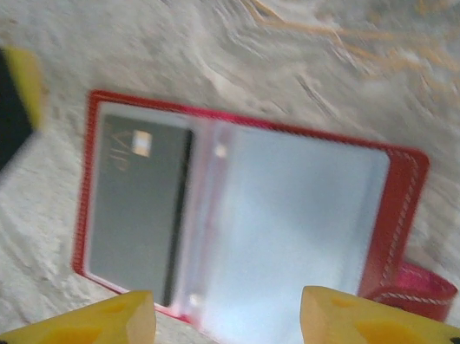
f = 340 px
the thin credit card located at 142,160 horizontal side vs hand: left
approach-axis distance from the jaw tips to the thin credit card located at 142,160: 7.8 cm
